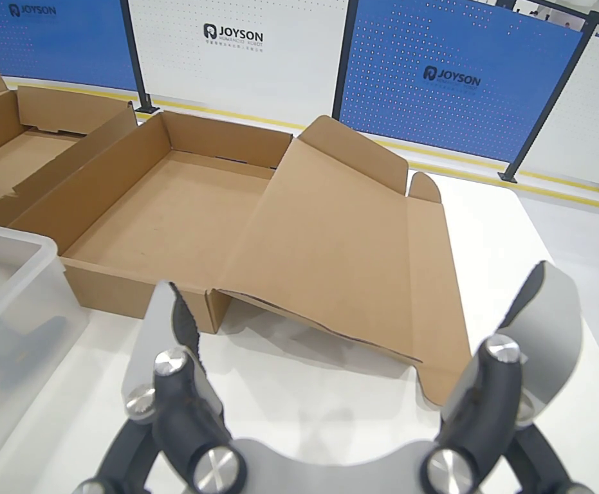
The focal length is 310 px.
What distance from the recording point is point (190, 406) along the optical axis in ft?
0.243

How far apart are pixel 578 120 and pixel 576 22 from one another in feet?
2.113

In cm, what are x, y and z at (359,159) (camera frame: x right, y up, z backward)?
(9.5, 13.8, -49.0)

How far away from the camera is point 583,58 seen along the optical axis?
5.755 ft

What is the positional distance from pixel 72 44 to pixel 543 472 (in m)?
3.334

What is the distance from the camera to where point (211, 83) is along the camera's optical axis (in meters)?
2.452

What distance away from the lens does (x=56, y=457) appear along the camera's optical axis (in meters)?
0.228

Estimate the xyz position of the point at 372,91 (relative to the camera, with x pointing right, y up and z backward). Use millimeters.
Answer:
(528, 1134, -2237)

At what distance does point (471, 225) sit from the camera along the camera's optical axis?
0.472 metres

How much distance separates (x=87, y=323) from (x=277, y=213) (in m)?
0.216

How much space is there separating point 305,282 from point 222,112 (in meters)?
2.613

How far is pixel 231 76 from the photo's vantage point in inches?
93.78

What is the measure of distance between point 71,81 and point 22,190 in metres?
3.022

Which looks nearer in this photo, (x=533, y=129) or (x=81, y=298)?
(x=81, y=298)

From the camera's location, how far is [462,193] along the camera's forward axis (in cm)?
53.9

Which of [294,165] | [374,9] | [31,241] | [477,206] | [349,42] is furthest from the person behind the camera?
[349,42]

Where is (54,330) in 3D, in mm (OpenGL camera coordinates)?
(-203, -69, -266)

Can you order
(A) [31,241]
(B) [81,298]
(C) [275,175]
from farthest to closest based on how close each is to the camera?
(C) [275,175], (B) [81,298], (A) [31,241]

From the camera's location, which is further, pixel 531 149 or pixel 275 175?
pixel 531 149

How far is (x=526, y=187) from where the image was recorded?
224.9 cm

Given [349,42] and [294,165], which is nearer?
[294,165]

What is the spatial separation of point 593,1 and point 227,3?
308.5 cm

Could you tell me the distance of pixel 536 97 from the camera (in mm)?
1983
